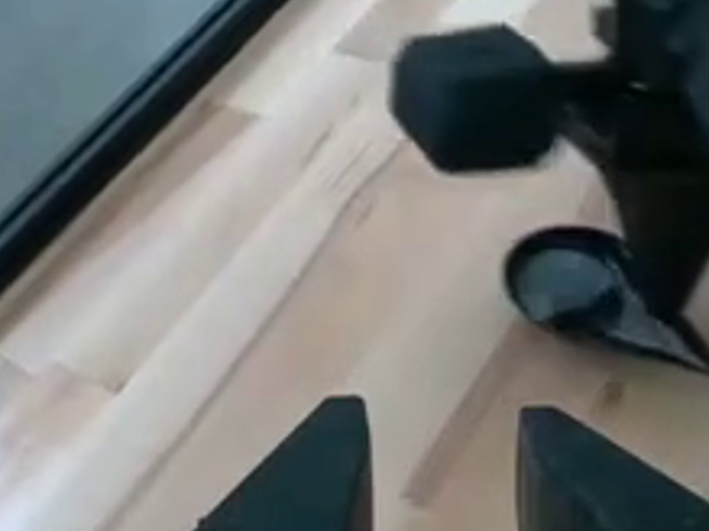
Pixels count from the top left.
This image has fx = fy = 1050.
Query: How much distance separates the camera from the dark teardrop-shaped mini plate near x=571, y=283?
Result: 391 millimetres.
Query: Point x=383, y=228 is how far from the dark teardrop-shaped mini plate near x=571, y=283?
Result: 94 millimetres.
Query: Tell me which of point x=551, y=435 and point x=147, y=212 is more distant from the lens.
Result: Point x=147, y=212.
